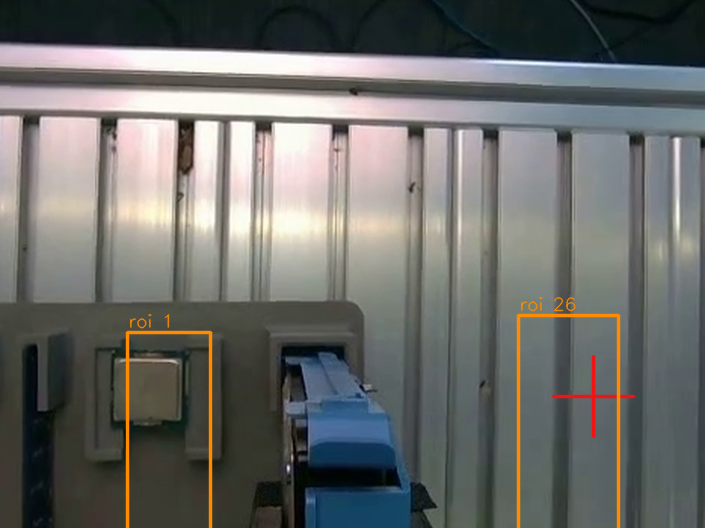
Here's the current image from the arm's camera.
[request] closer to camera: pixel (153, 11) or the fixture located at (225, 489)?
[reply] The fixture located at (225, 489)
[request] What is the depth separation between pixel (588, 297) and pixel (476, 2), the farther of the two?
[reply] 88.9 centimetres
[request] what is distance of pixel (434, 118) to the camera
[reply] 32.1 centimetres
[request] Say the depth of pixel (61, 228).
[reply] 29.4 centimetres
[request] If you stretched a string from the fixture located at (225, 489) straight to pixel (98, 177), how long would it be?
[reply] 17.1 centimetres
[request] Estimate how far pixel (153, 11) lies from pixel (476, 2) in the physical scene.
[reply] 63.3 centimetres
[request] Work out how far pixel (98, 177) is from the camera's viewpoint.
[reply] 30.0 centimetres
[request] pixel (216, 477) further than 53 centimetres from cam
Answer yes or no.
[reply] No
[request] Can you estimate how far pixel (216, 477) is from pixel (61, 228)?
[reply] 14.9 centimetres
